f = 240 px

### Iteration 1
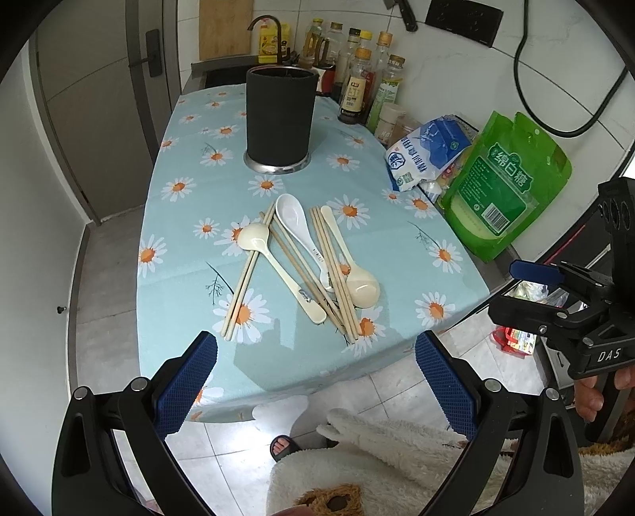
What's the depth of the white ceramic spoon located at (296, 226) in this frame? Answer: Roughly 0.309 m from the viewpoint.
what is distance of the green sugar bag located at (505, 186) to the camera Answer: Looks like 0.268 m.
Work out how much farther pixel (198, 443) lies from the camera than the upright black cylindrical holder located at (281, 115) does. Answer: Roughly 0.476 m.
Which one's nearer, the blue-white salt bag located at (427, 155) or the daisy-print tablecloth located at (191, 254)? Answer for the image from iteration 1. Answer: The nearer one is the daisy-print tablecloth.

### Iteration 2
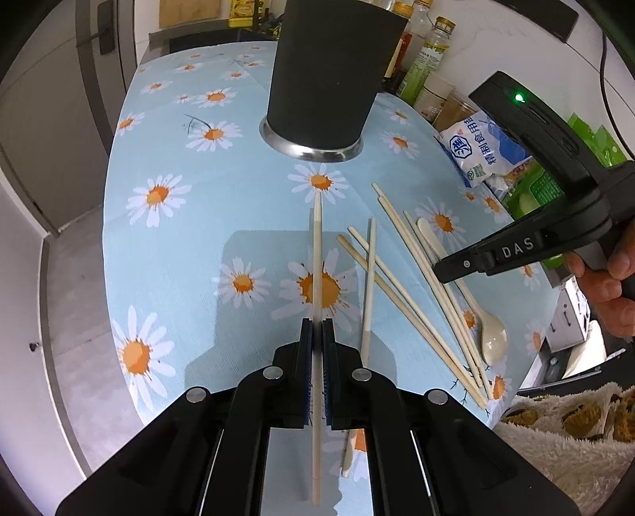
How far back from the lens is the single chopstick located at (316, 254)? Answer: Close to 0.158 m.
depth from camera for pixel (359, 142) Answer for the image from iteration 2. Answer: Roughly 0.254 m from the viewpoint.
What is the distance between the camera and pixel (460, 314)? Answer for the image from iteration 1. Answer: Somewhere near 0.299 m.
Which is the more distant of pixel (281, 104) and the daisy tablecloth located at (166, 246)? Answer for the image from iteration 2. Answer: I think pixel (281, 104).
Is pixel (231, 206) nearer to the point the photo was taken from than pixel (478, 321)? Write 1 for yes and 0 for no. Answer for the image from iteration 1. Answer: 1
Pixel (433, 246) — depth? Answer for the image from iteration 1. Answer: About 0.339 m from the camera.
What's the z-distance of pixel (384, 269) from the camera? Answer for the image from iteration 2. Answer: Maybe 0.186 m.
